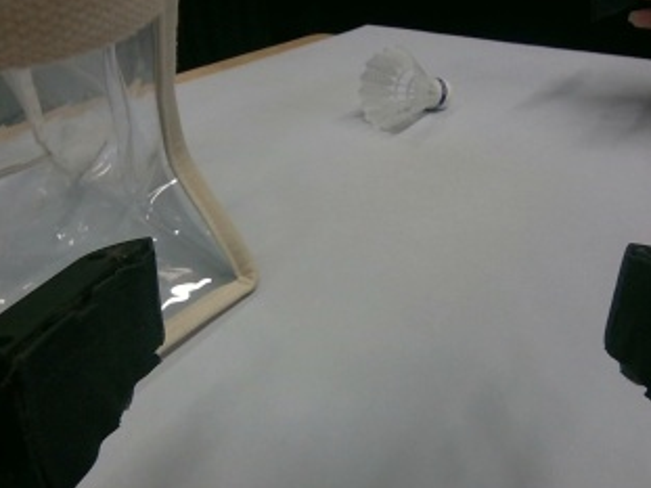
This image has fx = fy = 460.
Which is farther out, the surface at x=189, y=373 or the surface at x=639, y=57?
the surface at x=639, y=57

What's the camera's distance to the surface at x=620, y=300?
approximately 8.2 cm

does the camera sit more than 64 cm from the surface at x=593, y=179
no

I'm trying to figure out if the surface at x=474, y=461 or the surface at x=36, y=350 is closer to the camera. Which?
the surface at x=36, y=350

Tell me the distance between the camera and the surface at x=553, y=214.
approximately 26.0 cm

